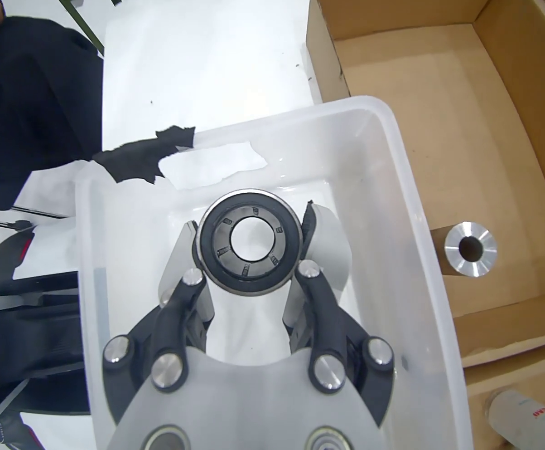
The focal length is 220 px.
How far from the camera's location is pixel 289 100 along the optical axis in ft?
0.754

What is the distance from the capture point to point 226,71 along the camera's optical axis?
240mm

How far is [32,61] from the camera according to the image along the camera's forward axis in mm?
232

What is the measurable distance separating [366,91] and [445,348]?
0.233 metres

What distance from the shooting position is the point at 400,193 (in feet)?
0.382

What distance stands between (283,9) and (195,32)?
0.372ft

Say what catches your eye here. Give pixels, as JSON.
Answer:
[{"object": "white bottle", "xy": [521, 414]}, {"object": "clear bin", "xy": [402, 172]}, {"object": "black bearing ring", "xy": [249, 242]}]

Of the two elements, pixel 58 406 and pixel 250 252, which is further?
pixel 58 406

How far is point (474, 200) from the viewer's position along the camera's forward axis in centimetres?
20.1

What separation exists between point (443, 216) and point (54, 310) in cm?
78.1

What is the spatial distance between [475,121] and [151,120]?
34.8 centimetres

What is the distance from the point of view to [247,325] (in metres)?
0.200

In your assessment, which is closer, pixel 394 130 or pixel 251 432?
pixel 251 432

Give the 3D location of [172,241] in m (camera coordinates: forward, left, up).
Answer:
(0.214, 0.103, -0.017)

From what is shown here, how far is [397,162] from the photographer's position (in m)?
0.117

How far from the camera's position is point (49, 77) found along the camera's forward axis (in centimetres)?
24.7

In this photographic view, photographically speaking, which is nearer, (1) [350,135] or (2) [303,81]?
(1) [350,135]

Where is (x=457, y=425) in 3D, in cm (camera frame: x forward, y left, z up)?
(9.6, -8.8, -9.5)
